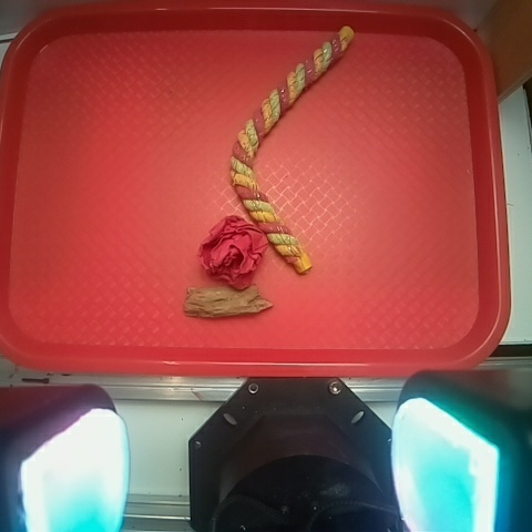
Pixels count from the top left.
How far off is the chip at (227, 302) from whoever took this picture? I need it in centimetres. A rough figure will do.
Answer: about 27 cm
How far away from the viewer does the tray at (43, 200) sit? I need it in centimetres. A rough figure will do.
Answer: about 29 cm
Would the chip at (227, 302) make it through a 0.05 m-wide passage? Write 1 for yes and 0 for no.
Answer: 1
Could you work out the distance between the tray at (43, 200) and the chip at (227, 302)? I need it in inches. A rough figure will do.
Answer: about 7 in
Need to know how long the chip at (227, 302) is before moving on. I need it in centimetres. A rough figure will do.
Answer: about 6 cm
